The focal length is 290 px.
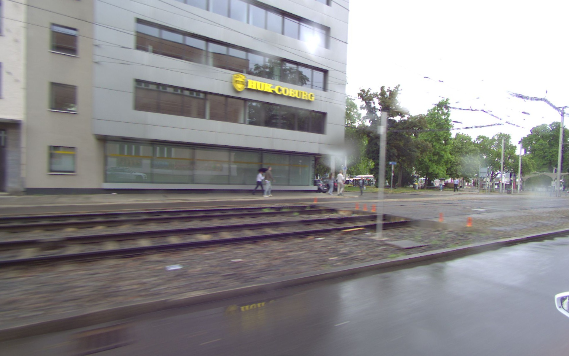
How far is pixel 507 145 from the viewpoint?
246 feet

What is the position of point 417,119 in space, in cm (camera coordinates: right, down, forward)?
(1625, -718, 3616)

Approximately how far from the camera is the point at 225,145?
62.2 ft

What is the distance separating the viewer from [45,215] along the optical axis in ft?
28.3

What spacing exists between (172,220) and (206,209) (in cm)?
246

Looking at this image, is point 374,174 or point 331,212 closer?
point 331,212

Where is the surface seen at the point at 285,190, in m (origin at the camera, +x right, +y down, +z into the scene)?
(-0.10, 0.81, 23.37)

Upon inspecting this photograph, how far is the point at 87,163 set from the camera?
54.8 ft

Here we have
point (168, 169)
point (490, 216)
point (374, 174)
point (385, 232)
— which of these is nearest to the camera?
point (385, 232)

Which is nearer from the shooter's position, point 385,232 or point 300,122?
point 385,232

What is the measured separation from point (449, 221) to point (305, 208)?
5.30 meters

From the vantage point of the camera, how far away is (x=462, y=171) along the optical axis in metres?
54.6

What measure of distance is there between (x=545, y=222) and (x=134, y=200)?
17353mm

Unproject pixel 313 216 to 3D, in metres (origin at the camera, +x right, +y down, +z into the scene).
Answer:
(0.99, 1.31, 10.86)

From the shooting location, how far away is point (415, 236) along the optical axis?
6909 mm

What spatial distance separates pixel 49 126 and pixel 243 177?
38.2 ft

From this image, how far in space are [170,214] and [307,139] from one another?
524 inches

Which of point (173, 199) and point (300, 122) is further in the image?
point (300, 122)

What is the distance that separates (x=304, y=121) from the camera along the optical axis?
2639 centimetres

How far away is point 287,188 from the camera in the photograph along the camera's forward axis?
2355cm

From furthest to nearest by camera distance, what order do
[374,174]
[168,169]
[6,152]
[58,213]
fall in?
[374,174] → [168,169] → [6,152] → [58,213]

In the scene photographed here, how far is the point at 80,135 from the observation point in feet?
54.1

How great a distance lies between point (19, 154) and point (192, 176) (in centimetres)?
889
